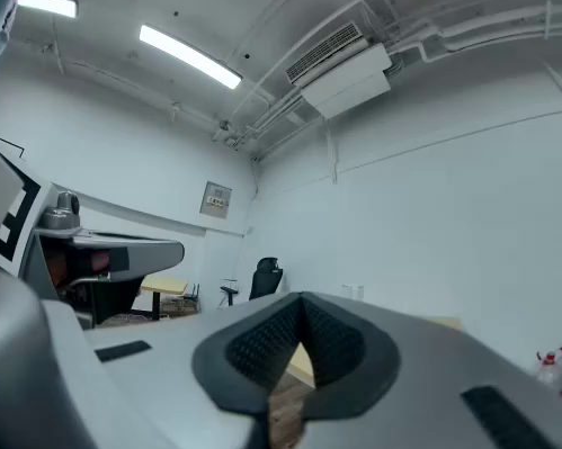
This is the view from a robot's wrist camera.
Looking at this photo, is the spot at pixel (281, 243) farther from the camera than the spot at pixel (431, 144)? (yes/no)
Yes
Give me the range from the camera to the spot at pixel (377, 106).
Depth: 1.43 m.
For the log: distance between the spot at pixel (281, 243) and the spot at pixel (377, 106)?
I'd say 2.04 m.
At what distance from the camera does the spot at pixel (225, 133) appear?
The depth is 2.53 m.
